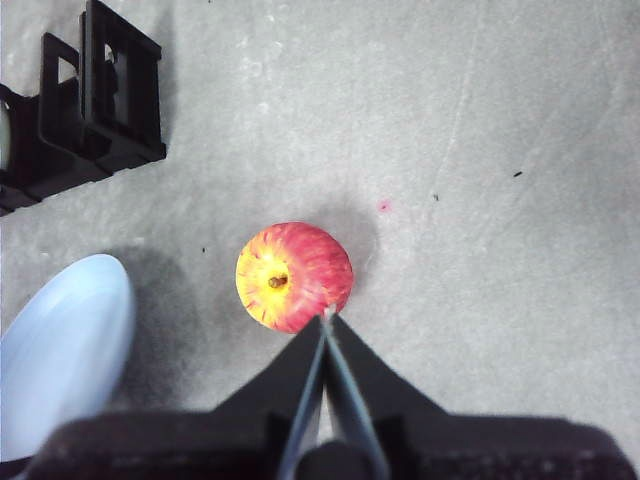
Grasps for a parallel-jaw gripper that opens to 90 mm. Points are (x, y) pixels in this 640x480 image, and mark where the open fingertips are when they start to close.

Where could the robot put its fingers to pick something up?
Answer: [[282, 344], [314, 214]]

